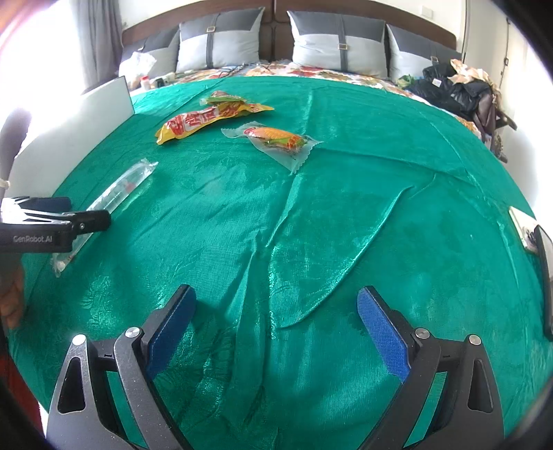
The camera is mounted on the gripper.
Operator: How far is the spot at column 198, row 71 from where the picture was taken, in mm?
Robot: 965 millimetres
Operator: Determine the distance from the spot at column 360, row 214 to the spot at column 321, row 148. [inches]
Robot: 3.7 inches
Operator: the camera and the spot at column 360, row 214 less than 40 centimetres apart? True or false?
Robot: true
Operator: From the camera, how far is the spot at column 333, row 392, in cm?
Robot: 8.1 centimetres
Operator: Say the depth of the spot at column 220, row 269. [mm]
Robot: 126 millimetres
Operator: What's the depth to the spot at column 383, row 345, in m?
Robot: 0.074 metres
